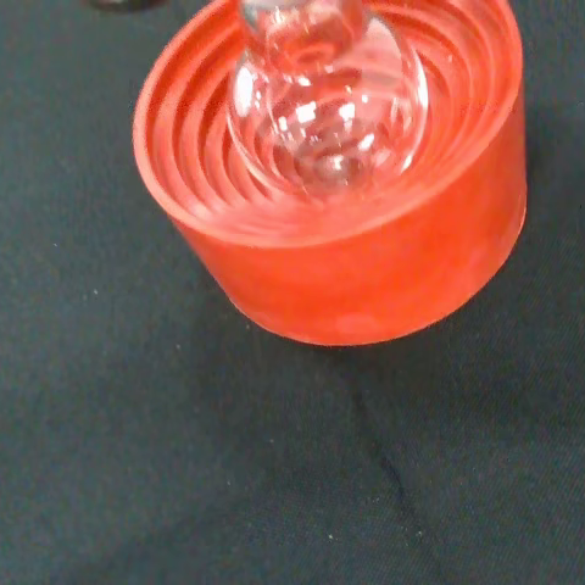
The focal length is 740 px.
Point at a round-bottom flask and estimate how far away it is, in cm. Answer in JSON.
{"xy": [328, 100], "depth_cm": 17.0}
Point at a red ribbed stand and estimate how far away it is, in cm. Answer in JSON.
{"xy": [358, 268], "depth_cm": 16.3}
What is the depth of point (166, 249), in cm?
22.9
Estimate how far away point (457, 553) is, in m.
0.165
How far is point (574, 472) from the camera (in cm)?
16.7
